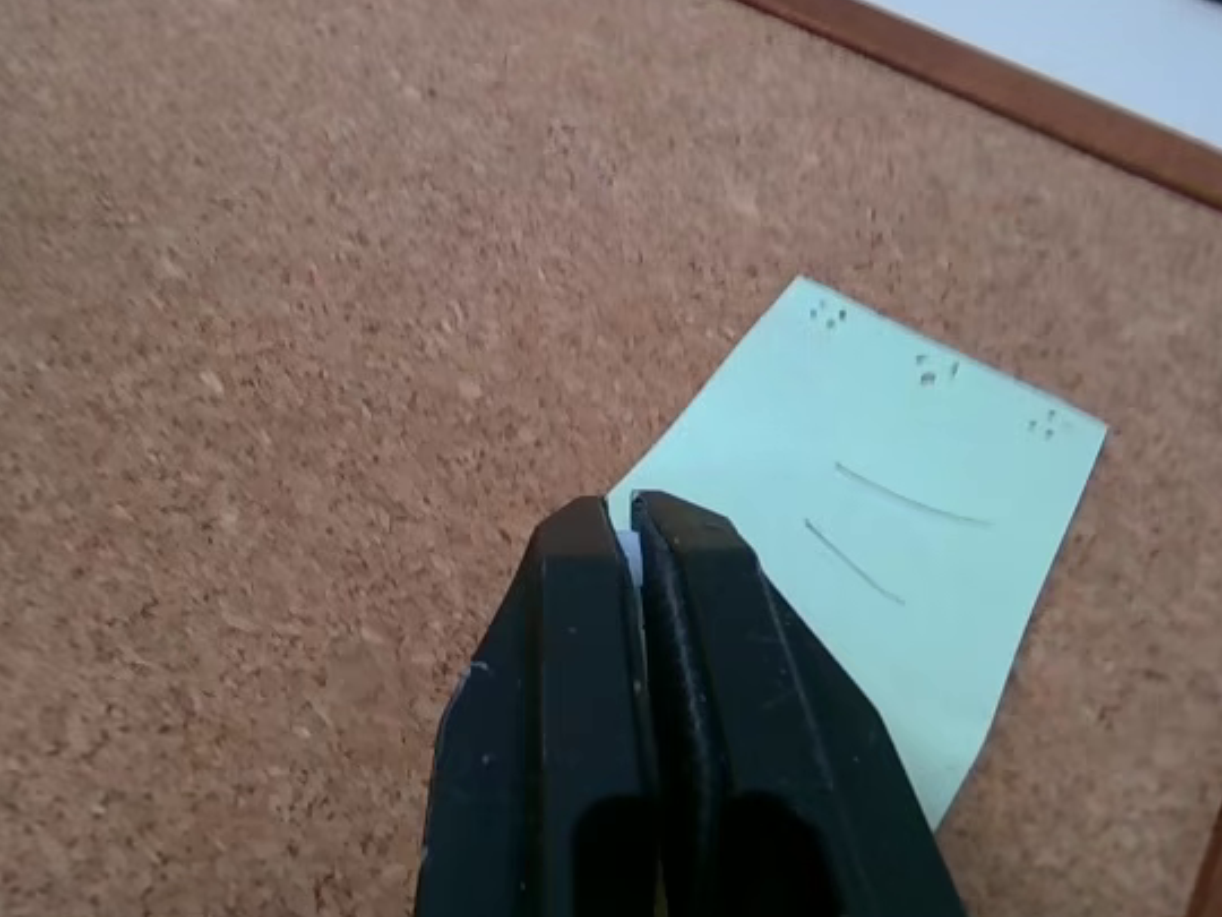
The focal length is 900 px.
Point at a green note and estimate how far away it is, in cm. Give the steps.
Location: (904, 540)
Edges: (721, 368), (1023, 630)
Size in the image = √((1023 − 721)² + (630 − 368)²) = 400 px
Actual size ≈ 5.3 cm
Distance from the camera = focal length × actual size ÷ size in the image = 900 × 5.3 ÷ 400 = 11.9 cm
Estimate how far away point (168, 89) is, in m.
0.167
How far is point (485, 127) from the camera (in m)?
0.165
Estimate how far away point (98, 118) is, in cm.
16.0
